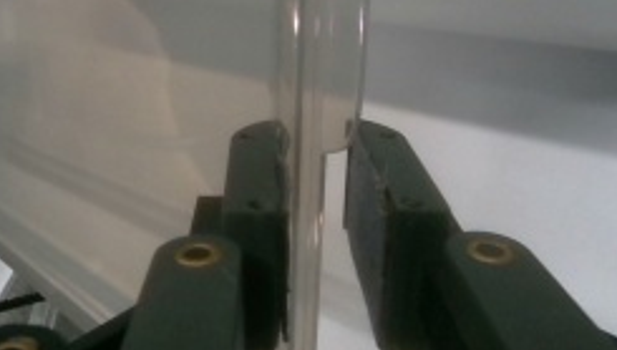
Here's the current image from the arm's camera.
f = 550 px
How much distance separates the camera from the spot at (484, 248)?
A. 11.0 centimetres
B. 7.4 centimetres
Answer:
B. 7.4 centimetres
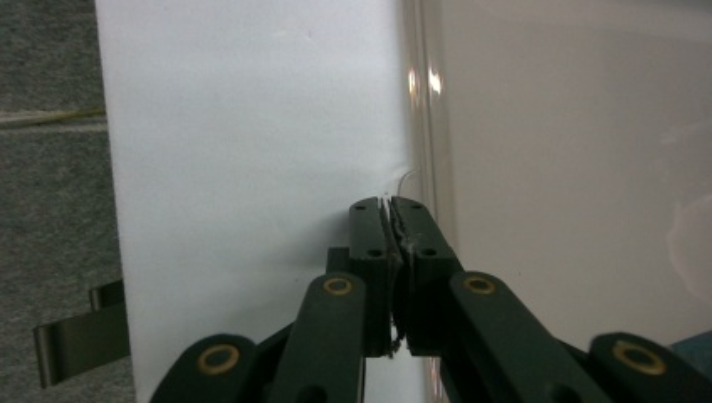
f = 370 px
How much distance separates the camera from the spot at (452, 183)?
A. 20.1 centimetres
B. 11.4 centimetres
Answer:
B. 11.4 centimetres
